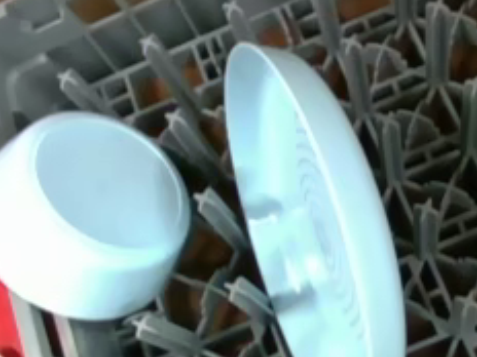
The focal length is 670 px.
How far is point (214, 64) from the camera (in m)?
0.460
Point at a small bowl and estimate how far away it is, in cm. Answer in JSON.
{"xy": [79, 200], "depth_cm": 33.7}
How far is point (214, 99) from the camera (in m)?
0.462
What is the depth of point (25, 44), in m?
0.418
